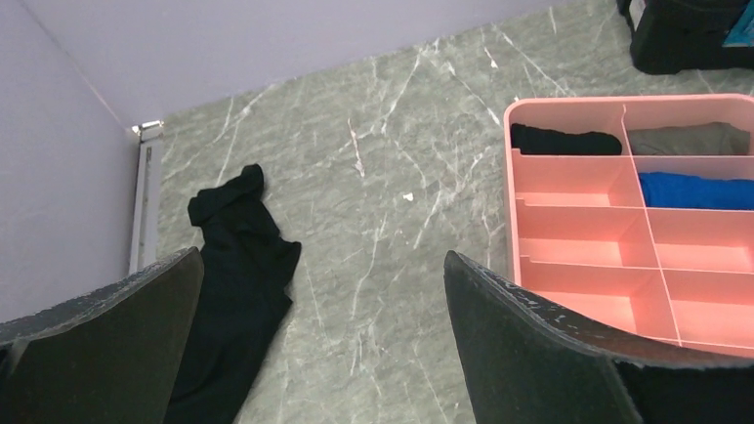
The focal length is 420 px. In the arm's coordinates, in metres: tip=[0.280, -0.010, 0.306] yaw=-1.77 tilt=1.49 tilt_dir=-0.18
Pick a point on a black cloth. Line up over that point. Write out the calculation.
Black cloth: at (536, 141)
Spot straight below the gripper: (389, 407)
Error right in the picture: about 0.175 m
Error up in the picture: about 0.244 m
Picture right, in the arm's axes = (cos(yaw), sin(yaw)) = (cos(-1.77), sin(-1.77)) = (-0.198, -0.980)
Picture up, in the arm's axes = (-sin(yaw), cos(yaw)) = (0.980, -0.198)
Move = error right * picture right + error up * picture up = 0.175 * (-0.198, -0.980) + 0.244 * (0.980, -0.198) = (0.204, -0.220) m
New position = tip + move = (0.280, -0.010) + (0.204, -0.220) = (0.484, -0.230) m
Distance to move = sqrt(0.204^2 + (-0.220)^2) = 0.300 m
Lined up to begin with (within 0.02 m)? 0.300 >= 0.02, so no
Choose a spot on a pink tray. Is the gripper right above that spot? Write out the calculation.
Pink tray: at (649, 268)
Spot straight below the gripper: (389, 407)
Error right in the picture: about 0.227 m
Error up in the picture: about 0.090 m
Picture right, in the arm's axes = (cos(yaw), sin(yaw)) = (cos(-1.77), sin(-1.77)) = (-0.198, -0.980)
Picture up, in the arm's axes = (-sin(yaw), cos(yaw)) = (0.980, -0.198)
Move = error right * picture right + error up * picture up = 0.227 * (-0.198, -0.980) + 0.090 * (0.980, -0.198) = (0.043, -0.240) m
New position = tip + move = (0.280, -0.010) + (0.043, -0.240) = (0.323, -0.250) m
Distance to move = sqrt(0.043^2 + (-0.240)^2) = 0.244 m
Lined up (within 0.02 m)? 0.244 >= 0.02, so no
